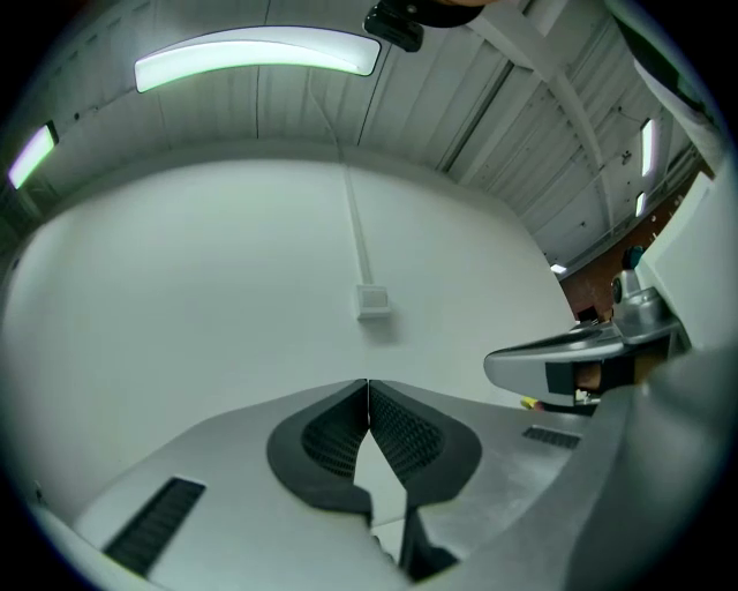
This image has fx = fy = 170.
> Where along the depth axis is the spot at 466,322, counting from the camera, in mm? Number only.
570
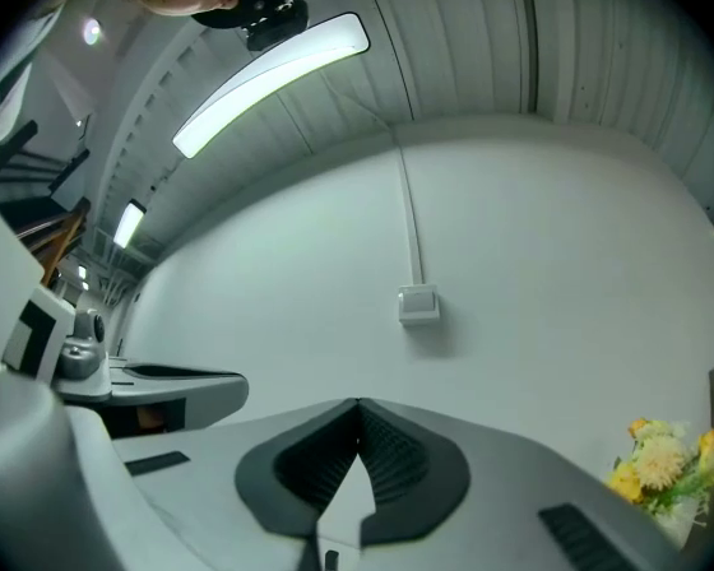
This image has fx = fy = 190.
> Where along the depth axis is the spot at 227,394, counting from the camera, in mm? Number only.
114
